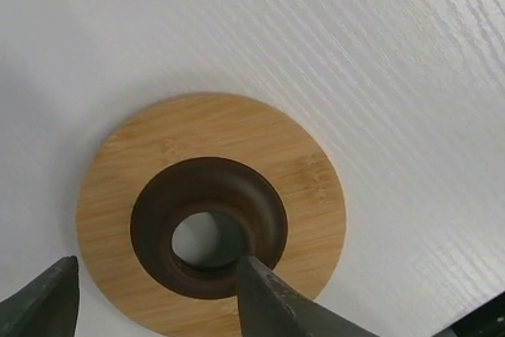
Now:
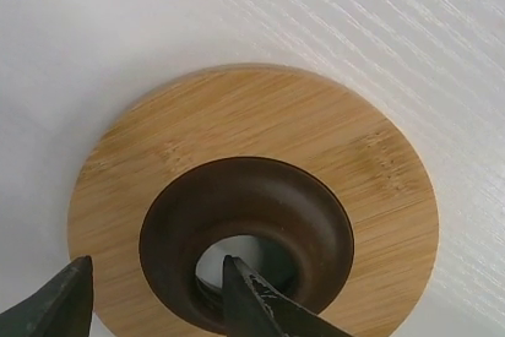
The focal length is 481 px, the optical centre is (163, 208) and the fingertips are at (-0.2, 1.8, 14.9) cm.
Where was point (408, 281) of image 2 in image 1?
[321, 268]
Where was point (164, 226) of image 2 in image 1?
[155, 199]
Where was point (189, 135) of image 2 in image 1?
[185, 136]
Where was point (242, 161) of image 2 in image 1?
[219, 160]
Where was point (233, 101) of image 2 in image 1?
[219, 117]
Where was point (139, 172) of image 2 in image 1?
[143, 156]
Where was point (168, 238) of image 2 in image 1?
[156, 209]
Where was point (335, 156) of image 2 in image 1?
[282, 168]
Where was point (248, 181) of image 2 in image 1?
[222, 175]
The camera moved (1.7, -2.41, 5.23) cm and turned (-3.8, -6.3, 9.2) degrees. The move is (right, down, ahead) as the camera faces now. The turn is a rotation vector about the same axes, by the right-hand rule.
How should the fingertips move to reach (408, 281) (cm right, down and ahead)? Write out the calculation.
Same point in image 1: (321, 268)
Lens distortion: small
With the camera's turn undone = (321, 268) rotated by (3.8, 6.3, -9.2) degrees = (386, 207)
Disparity in y = 207 - 281 = -74 px
Pixels from centre = 207 - 208 = -1 px
Depth = (focal length * move down - pixels from centre * move ahead) / disparity = (481 * (-2.41) - (-1) * 5.23) / (-74) = (-1159.21 - (-5.23)) / (-74) = -1153.98 / (-74) = 15.6 cm
Right of the camera = (x - centre x) * depth / focal length = (408 - 163) * 15.6 / 481 = 7.9 cm
Down from the camera = (y - centre y) * depth / focal length = (281 - 208) * 15.6 / 481 = 2.4 cm
From the fingertips = (right, down, depth) - fingertips = (7.9, 2.4, 15.6) - (-0.2, 1.8, 14.9) = (8.1, 0.6, 0.7) cm
Between the fingers? no
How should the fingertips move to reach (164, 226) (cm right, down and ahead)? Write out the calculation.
Same point in image 1: (155, 199)
Lens distortion: small
With the camera's turn undone = (155, 199) rotated by (3.8, 6.3, -9.2) degrees = (204, 164)
Disparity in y = 164 - 226 = -62 px
Pixels from centre = 164 - 208 = -44 px
Depth = (focal length * move down - pixels from centre * move ahead) / disparity = (481 * (-2.41) - (-44) * 5.23) / (-62) = (-1159.21 - (-230.12)) / (-62) = -929.09 / (-62) = 15.0 cm
Right of the camera = (x - centre x) * depth / focal length = (164 - 163) * 15.0 / 481 = 0.0 cm
Down from the camera = (y - centre y) * depth / focal length = (226 - 208) * 15.0 / 481 = 0.6 cm
From the fingertips = (right, down, depth) - fingertips = (0.0, 0.6, 15.0) - (-0.2, 1.8, 14.9) = (0.2, -1.2, 0.1) cm
Between the fingers? maybe
